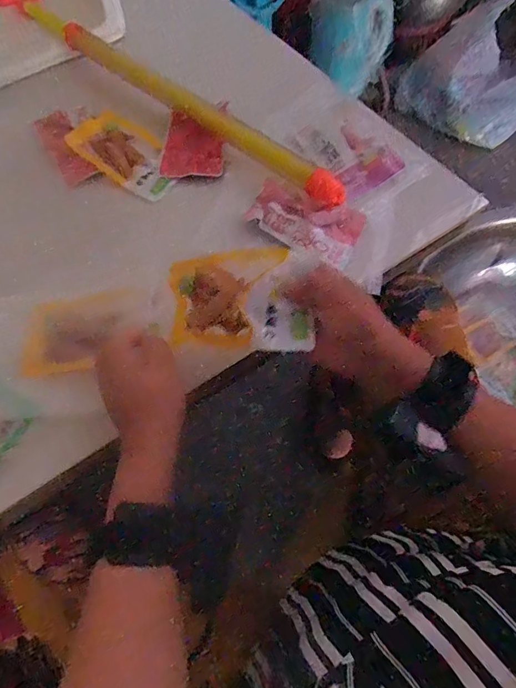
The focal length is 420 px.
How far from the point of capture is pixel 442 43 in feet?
3.308

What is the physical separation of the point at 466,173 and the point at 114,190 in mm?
983

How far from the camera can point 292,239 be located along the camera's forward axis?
436 mm

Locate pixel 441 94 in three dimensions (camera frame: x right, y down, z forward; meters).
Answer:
(0.445, -0.605, 1.018)

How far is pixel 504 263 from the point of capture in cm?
83.3

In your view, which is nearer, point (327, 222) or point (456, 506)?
point (456, 506)

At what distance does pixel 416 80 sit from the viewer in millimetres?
1053

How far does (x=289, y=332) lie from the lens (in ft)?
1.056

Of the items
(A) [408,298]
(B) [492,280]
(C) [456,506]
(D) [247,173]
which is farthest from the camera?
(B) [492,280]

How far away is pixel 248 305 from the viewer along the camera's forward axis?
330mm

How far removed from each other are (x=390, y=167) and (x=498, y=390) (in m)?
0.535

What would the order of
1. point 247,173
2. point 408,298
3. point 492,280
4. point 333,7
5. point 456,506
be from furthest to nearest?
point 333,7, point 492,280, point 247,173, point 408,298, point 456,506

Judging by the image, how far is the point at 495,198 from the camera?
1.120 metres

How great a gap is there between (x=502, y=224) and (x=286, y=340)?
2.292 feet

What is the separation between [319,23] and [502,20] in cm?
45.4

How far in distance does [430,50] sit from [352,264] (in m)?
0.934

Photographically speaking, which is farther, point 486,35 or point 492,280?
point 486,35

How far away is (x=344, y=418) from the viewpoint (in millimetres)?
297

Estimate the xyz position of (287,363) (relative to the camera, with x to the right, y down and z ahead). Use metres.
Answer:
(0.022, 0.015, 0.316)

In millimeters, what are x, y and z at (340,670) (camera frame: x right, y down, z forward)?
(40, 158, 204)

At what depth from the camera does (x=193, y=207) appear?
1.510ft

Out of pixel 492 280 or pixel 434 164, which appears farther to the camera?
pixel 492 280

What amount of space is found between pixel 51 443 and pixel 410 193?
1.420 feet
